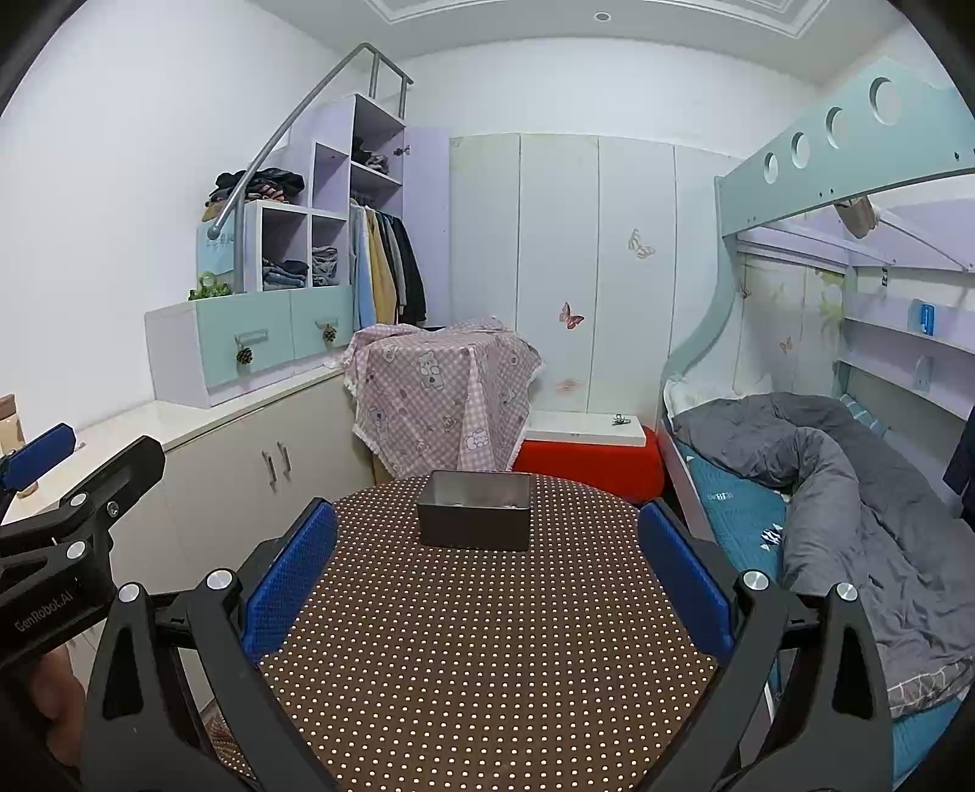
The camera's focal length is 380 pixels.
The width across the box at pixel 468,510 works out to 137 mm.
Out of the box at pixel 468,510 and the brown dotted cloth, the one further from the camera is the box.
